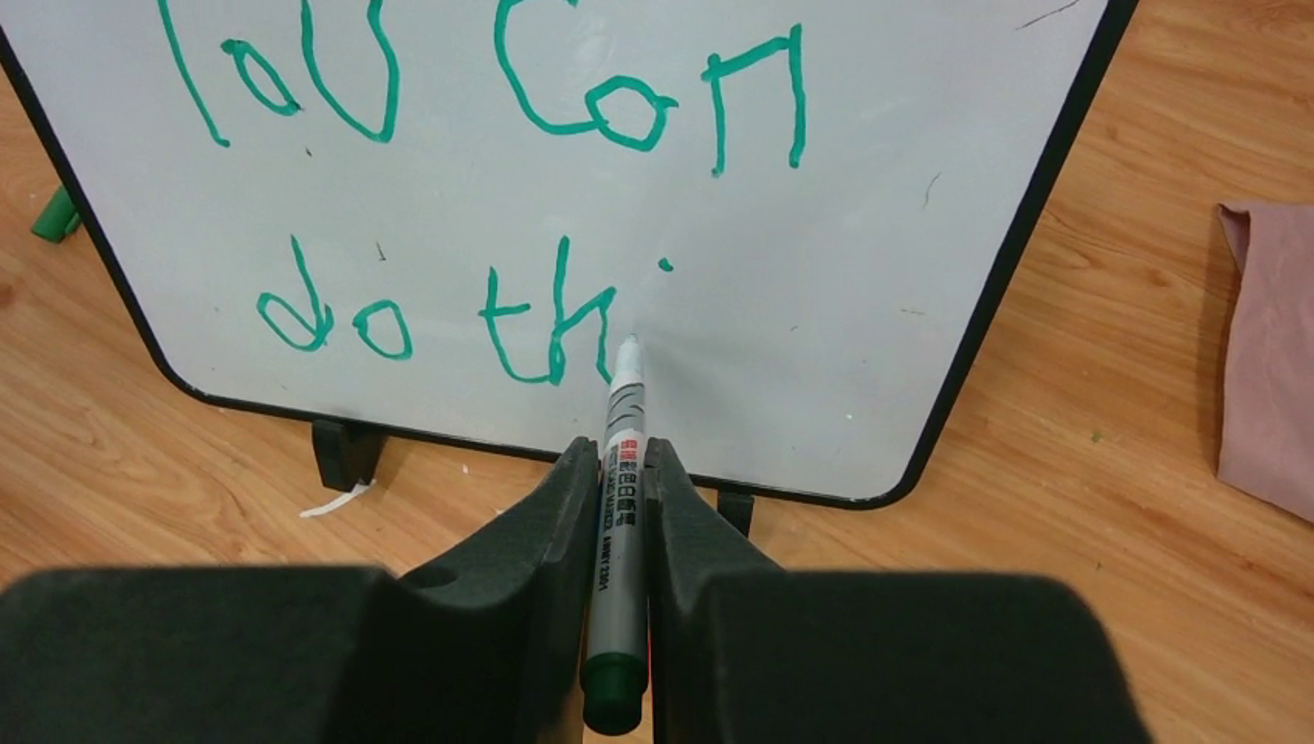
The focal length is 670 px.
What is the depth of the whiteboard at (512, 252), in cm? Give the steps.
Physical size ≈ 29.7 cm
Endpoints: (103, 252), (1018, 252)
Apparent size = 1018 − 103 = 915 px
Depth = focal length × physical size / apparent size = 670 × 29.7 / 915 = 21.7 cm
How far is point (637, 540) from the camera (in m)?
0.116
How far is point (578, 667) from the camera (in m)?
0.101
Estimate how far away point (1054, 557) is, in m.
0.265
